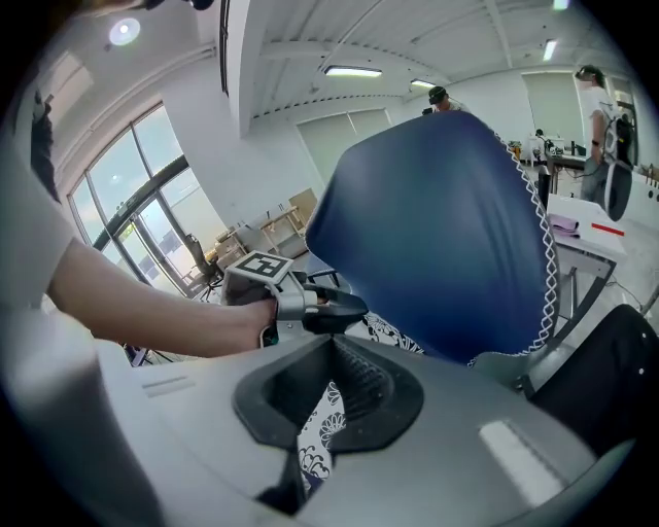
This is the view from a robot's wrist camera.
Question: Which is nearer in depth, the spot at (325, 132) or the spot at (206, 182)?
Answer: spot at (206, 182)

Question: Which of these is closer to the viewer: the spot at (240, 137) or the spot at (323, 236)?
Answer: spot at (323, 236)

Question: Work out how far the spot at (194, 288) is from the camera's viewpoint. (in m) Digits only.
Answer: 2.25

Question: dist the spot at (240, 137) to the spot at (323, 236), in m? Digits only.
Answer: 3.57

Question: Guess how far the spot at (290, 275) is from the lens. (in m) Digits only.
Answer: 0.18

